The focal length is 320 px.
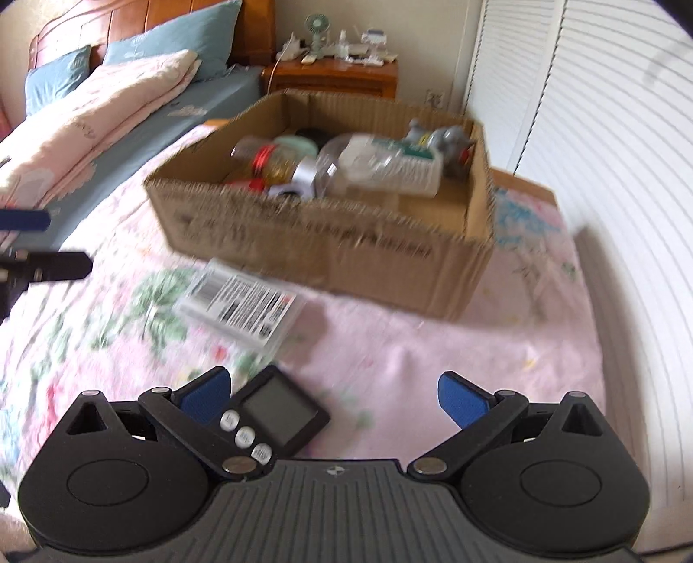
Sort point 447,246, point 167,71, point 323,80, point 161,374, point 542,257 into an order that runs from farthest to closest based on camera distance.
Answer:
point 323,80
point 167,71
point 542,257
point 161,374
point 447,246

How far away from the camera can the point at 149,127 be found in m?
0.68

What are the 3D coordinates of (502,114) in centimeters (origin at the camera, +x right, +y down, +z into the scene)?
(51.6, -56.8, 78.7)

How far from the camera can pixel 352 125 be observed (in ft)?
1.20

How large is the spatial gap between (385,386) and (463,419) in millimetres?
92

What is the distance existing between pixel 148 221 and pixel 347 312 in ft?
0.77

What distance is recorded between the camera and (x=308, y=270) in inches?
8.81

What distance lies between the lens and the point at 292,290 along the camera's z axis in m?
0.24

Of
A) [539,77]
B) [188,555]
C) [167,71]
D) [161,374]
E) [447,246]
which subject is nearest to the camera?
[188,555]

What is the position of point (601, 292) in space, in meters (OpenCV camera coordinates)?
(0.383, -0.007, 0.350)

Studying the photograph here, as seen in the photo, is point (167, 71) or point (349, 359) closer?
point (349, 359)

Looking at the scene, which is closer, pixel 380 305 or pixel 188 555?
pixel 188 555

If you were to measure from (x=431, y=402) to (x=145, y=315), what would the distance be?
22.0 centimetres

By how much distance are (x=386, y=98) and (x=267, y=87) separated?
0.43 metres

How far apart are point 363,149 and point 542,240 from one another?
210 millimetres

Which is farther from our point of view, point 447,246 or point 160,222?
point 160,222

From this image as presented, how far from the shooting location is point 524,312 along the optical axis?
0.23m

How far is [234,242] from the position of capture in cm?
22.6

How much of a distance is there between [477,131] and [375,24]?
47.66 inches

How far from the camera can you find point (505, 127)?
763mm

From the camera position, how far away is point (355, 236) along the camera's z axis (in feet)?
0.62

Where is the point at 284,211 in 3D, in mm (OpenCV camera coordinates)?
(-31, -52, 190)

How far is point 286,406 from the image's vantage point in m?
0.18
